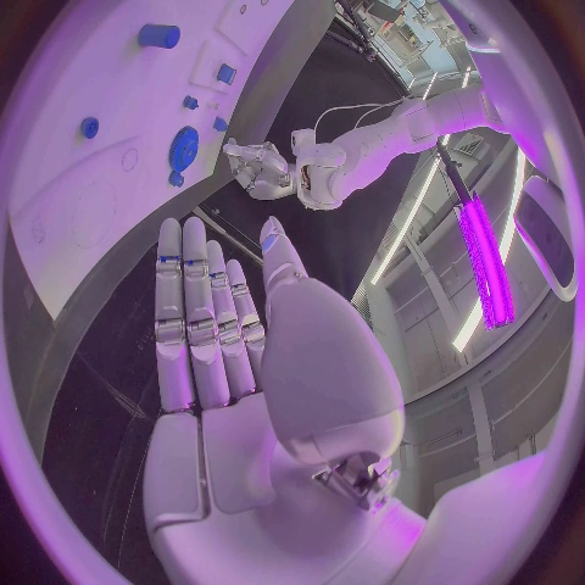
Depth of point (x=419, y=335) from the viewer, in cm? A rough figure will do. 207 centimeters
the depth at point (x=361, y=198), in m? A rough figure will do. 1.13 meters
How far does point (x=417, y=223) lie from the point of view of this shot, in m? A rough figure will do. 2.55 meters
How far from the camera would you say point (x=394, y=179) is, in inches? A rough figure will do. 43 inches
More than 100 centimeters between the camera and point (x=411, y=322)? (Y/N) Y
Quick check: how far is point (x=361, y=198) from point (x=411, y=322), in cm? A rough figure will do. 217 centimeters
